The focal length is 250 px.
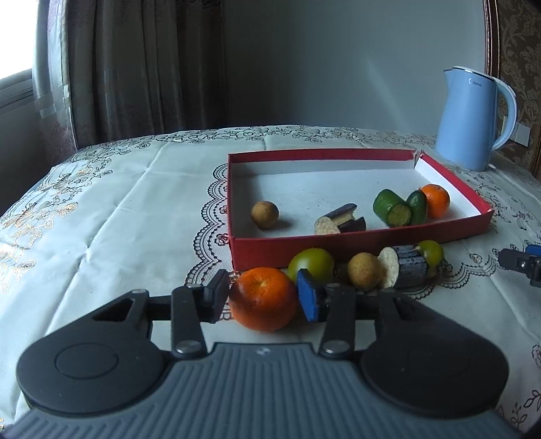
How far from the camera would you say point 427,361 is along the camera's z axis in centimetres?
4.6

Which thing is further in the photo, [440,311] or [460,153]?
[460,153]

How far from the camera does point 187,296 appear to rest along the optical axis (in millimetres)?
92

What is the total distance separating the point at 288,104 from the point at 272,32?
1.242 ft

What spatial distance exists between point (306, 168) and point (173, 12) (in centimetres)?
84.2

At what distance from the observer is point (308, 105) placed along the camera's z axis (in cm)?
109.2

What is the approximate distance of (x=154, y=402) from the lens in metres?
0.039

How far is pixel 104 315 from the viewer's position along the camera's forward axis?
74 millimetres

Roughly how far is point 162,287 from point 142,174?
0.247m

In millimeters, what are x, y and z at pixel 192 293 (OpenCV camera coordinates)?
(-29, 33, 98)

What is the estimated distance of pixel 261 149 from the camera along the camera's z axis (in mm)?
435

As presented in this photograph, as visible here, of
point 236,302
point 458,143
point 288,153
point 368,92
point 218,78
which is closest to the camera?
point 236,302

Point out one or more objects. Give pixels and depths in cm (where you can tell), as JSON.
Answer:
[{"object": "red box", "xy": [338, 248], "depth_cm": 18.8}, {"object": "orange tangerine", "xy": [264, 299], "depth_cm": 13.2}, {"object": "green tomato", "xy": [313, 263]}, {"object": "small brown fruit", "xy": [363, 270], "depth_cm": 17.0}]

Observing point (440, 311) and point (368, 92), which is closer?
point (440, 311)

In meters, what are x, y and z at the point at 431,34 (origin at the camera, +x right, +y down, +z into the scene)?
(0.712, -0.761, 0.675)

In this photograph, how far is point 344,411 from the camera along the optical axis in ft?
0.124

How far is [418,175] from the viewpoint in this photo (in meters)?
0.354

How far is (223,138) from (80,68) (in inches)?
18.74
